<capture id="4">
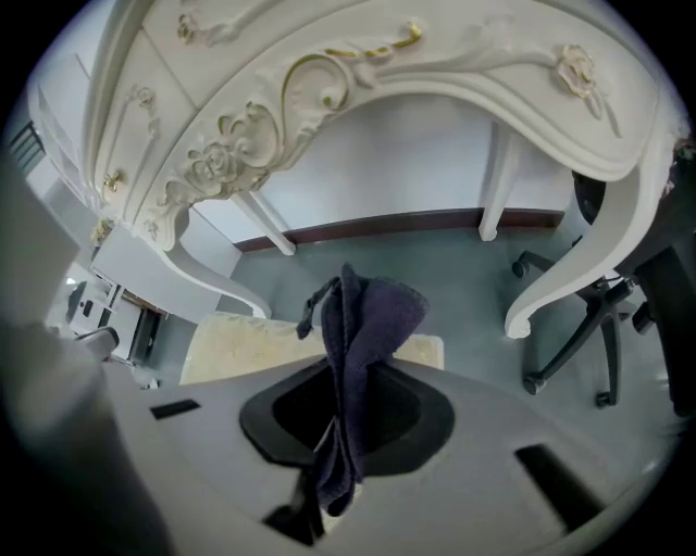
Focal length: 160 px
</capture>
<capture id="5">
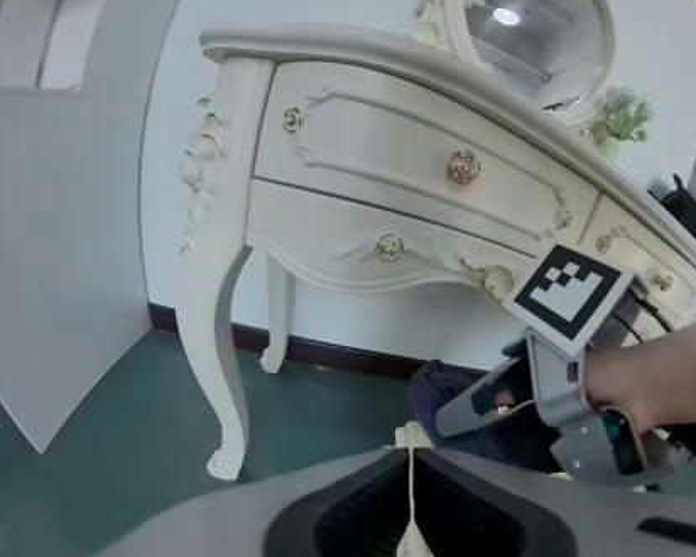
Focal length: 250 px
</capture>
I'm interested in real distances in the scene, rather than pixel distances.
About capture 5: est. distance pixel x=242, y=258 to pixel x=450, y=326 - 28 inches.
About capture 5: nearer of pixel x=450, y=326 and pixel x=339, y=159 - Pixel x=339, y=159.
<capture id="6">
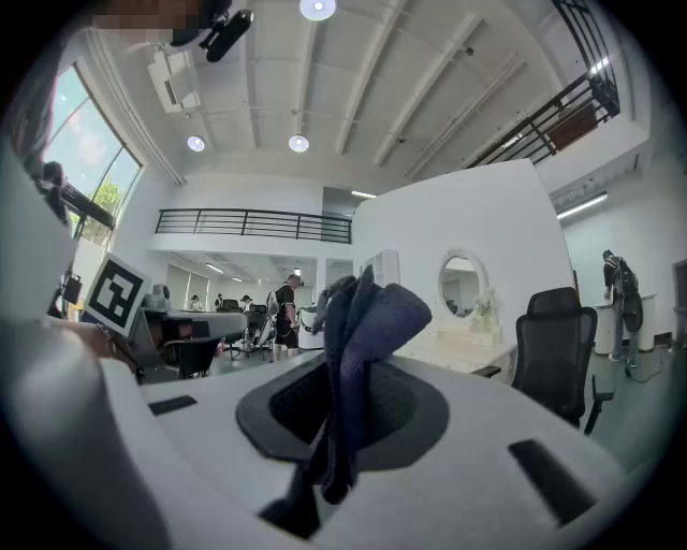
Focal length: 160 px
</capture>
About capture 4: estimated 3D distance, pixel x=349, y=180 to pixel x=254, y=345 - 23 inches.
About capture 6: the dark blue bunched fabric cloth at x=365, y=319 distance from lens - 3 inches.
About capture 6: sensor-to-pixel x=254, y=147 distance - 162 inches.
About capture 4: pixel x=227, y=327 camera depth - 7 inches.
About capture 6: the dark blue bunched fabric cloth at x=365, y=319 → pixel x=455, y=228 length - 68 inches.
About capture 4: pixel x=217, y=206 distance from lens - 29 inches.
